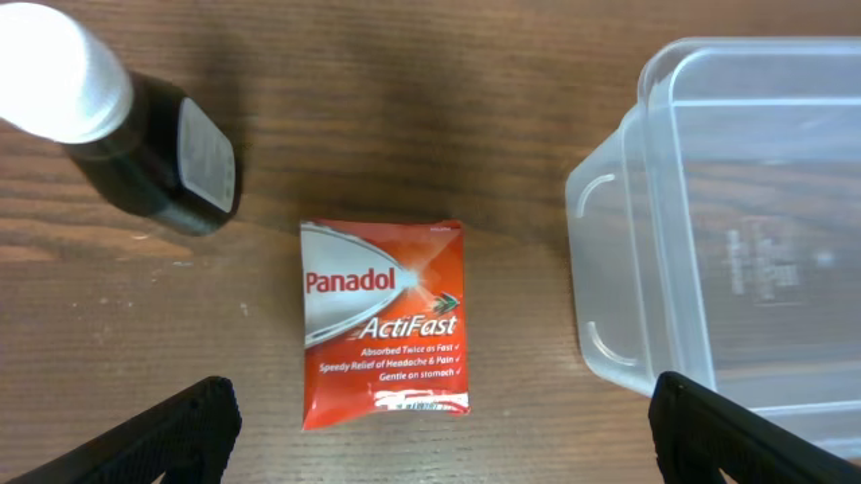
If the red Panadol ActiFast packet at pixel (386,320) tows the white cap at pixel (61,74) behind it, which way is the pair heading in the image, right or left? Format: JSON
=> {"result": "right"}
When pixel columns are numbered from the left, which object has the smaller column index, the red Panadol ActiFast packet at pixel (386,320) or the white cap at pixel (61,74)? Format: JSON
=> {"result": "the white cap"}
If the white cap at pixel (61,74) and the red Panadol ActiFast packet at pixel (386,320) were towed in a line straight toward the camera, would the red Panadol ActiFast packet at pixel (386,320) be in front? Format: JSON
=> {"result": "no"}
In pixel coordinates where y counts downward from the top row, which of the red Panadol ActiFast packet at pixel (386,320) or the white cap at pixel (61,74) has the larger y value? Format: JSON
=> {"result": "the red Panadol ActiFast packet"}
